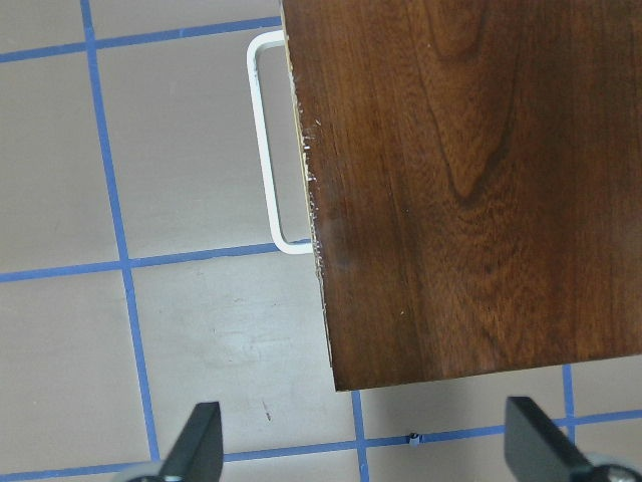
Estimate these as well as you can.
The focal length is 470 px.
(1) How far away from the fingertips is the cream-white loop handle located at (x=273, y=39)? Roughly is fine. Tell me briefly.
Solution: 11 in, roughly.
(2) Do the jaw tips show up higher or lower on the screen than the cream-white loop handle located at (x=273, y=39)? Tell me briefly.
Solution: The jaw tips are lower in the shot.
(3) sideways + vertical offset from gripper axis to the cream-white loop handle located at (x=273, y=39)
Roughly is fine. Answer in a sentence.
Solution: Shift 2 in left and 7 in up.
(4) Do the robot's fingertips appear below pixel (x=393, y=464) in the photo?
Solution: No.
